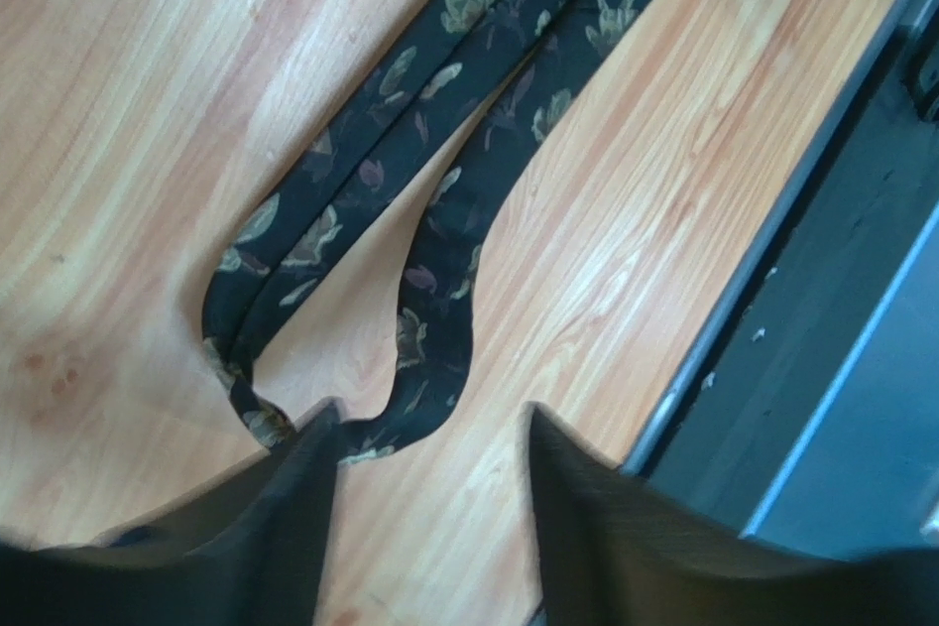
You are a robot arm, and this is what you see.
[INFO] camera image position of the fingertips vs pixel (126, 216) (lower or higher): Lower
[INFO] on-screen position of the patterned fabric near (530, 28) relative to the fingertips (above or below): Above
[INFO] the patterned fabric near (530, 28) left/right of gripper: Right
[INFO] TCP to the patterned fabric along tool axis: 166 millimetres
